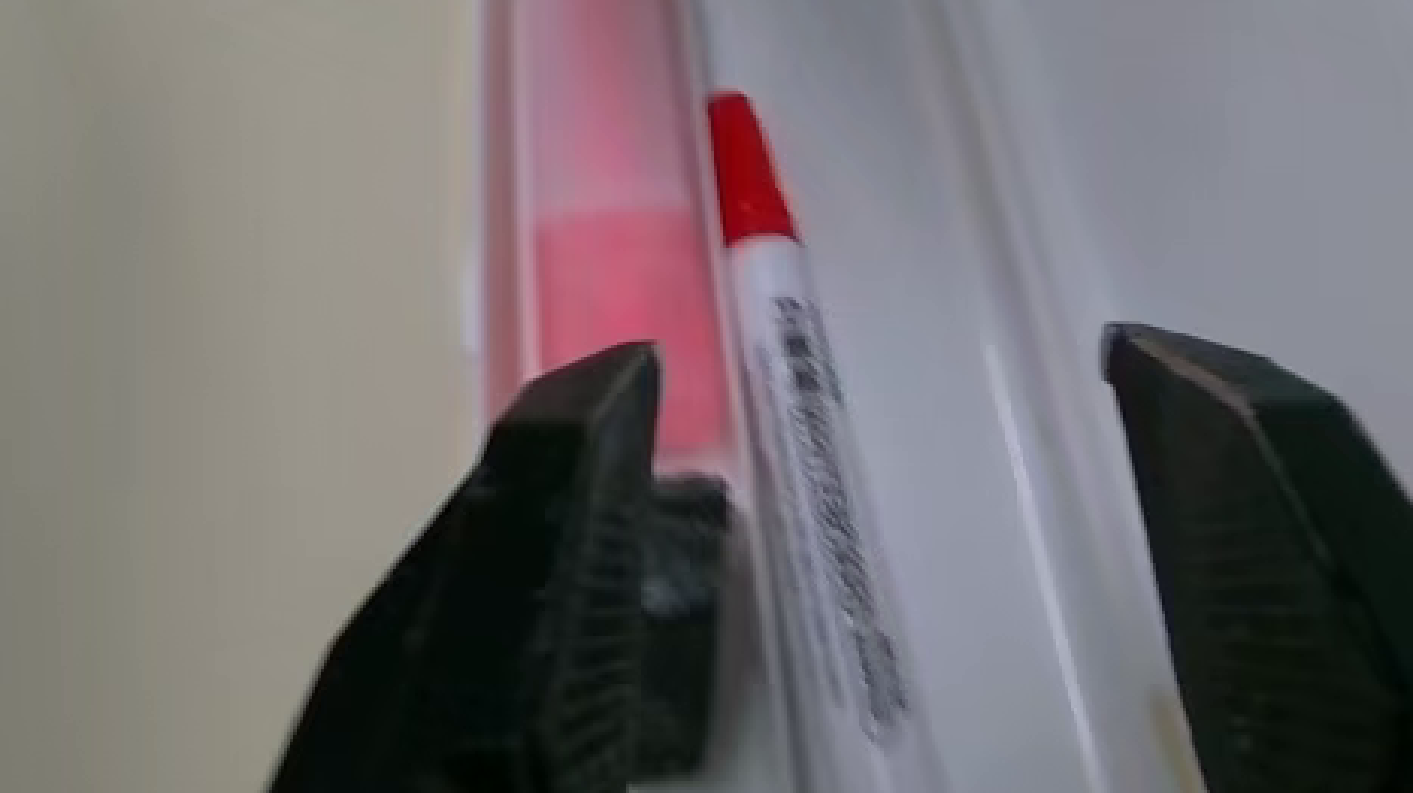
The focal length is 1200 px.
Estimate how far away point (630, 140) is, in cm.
19.5
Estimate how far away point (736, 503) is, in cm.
16.9
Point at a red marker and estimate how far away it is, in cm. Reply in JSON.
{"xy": [851, 658], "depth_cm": 15.8}
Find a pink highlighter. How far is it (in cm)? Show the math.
Location: (615, 255)
Edges: (519, 191), (696, 171)
Span in the image = √((696 - 519)² + (191 - 171)²) = 178 px
Actual span ≈ 2.9 cm
Distance = focal length × actual span / span in the image = 1200 × 2.9 / 178 = 19.6 cm
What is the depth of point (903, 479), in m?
0.182
